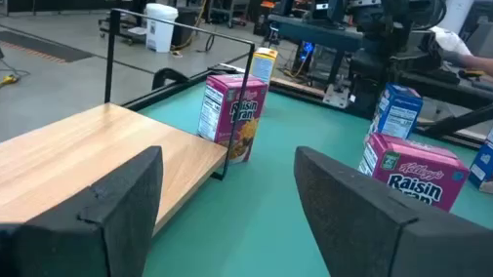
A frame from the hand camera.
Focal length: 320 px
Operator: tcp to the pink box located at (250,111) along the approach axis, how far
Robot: Approx. 29.8 cm
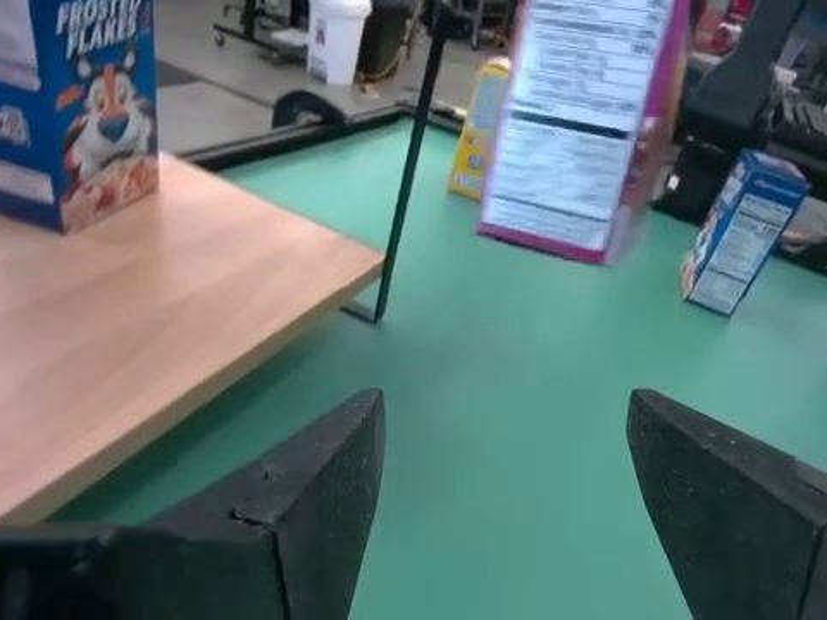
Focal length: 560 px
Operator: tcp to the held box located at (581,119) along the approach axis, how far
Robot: Approx. 6.6 cm
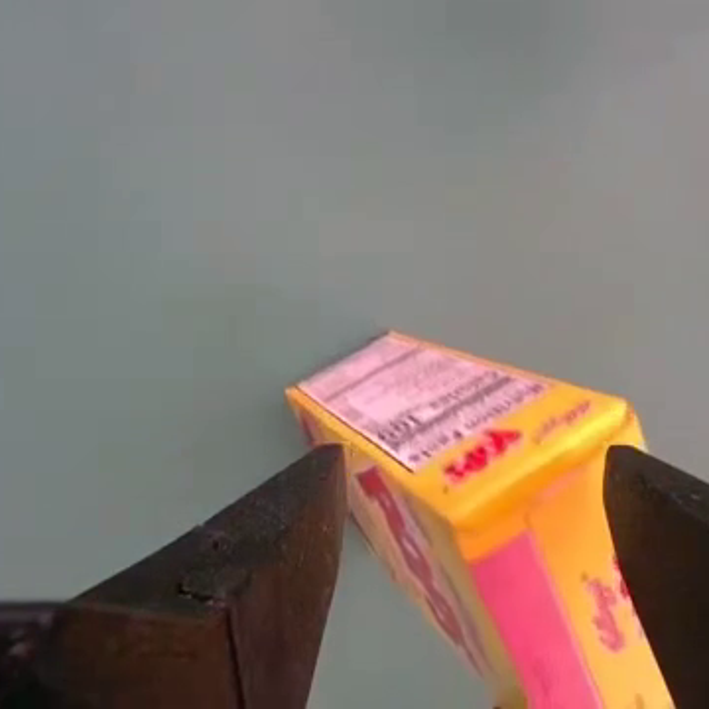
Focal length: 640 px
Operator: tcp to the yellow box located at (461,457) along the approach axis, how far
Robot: Approx. 1.3 cm
